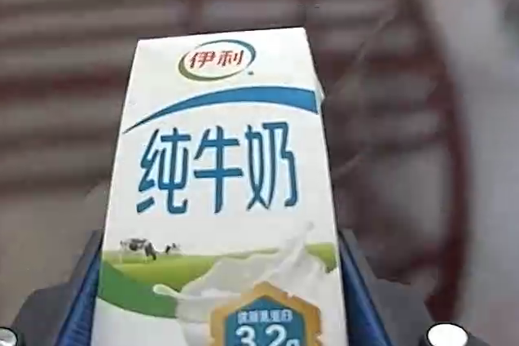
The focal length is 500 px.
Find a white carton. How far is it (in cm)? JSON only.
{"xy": [221, 312], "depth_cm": 9.4}
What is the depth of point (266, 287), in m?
0.096
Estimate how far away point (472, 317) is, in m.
0.168
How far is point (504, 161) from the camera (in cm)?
19.7
